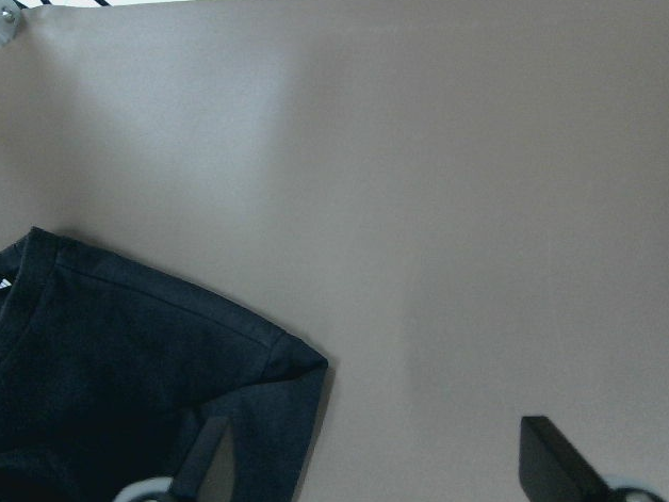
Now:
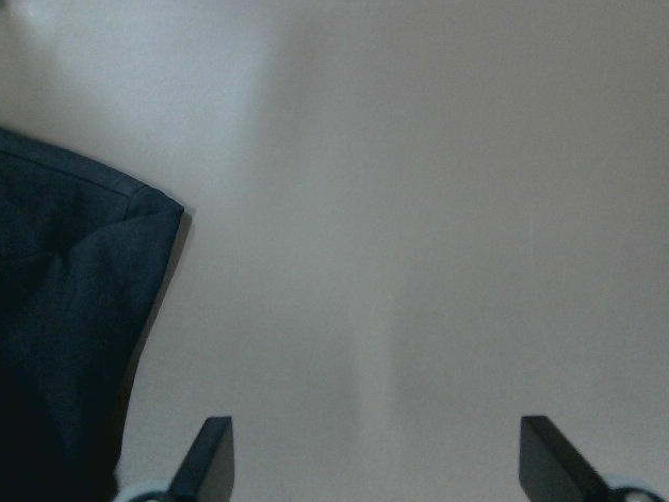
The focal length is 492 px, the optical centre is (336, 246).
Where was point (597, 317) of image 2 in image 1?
[612, 340]
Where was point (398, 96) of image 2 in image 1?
[417, 121]
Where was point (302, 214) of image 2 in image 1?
[325, 239]
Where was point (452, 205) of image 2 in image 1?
[471, 230]
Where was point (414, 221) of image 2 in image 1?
[435, 246]
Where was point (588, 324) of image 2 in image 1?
[604, 347]
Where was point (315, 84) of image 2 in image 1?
[336, 109]
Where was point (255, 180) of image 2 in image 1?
[278, 205]
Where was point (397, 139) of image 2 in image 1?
[417, 164]
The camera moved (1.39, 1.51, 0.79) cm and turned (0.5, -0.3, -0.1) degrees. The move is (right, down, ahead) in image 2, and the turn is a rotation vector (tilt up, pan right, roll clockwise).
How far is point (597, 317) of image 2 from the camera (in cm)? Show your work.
Match in image 1: (612, 340)
Lens distortion: small
With the camera's turn undone = (612, 340) rotated by (-0.5, 0.3, 0.1) degrees = (616, 345)
Shift in y = 345 - 317 = 28 px
Pixels from centre = 345 - 246 = 99 px
Depth = (focal length · move down - pixels from centre · move ahead) / shift = (492 · 1.51 - 99 · 0.79) / 28 = (742.92 - 78.21) / 28 = 664.71 / 28 = 23.7 cm
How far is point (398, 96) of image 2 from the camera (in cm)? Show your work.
Match in image 1: (417, 121)
Lens distortion: small
With the camera's turn undone = (417, 121) rotated by (-0.5, 0.3, 0.1) degrees = (420, 126)
Shift in y = 126 - 96 = 30 px
Pixels from centre = 126 - 246 = -120 px
Depth = (focal length · move down - pixels from centre · move ahead) / shift = (492 · 1.51 - (-120) · 0.79) / 30 = (742.92 - (-94.8)) / 30 = 837.72 / 30 = 27.9 cm
